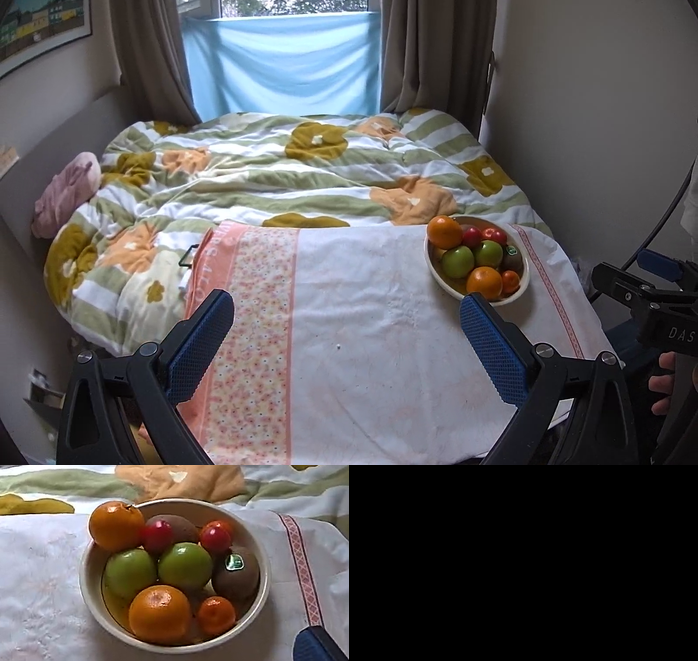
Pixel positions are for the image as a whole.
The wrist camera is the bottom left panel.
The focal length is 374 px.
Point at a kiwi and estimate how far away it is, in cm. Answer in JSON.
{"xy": [237, 576], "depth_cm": 35.5}
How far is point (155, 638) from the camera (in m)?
0.33
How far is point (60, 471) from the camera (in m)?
0.83
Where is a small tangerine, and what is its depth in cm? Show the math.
Position in the image: (217, 614)
Edge pixels: (198, 625), (233, 605)
Size in pixels = √((233 - 198)² + (625 - 605)²) = 40 px
True size ≈ 3.7 cm
Distance from the camera = focal length · true size / size in pixels = 374 · 3.7 / 40 = 34.6 cm
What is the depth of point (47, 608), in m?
0.40
